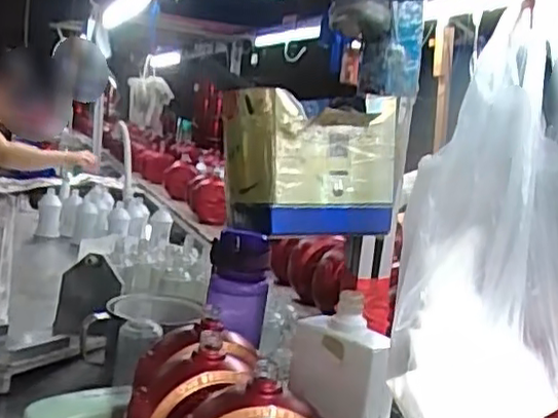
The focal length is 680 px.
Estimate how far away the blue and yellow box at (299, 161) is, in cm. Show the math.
Edges: (224, 161), (395, 161)
Physical size ≈ 17.2 cm
Size in the image = 395 - 224 = 171 px
Depth = focal length · physical size / size in the image = 680 · 17.2 / 171 = 68.4 cm
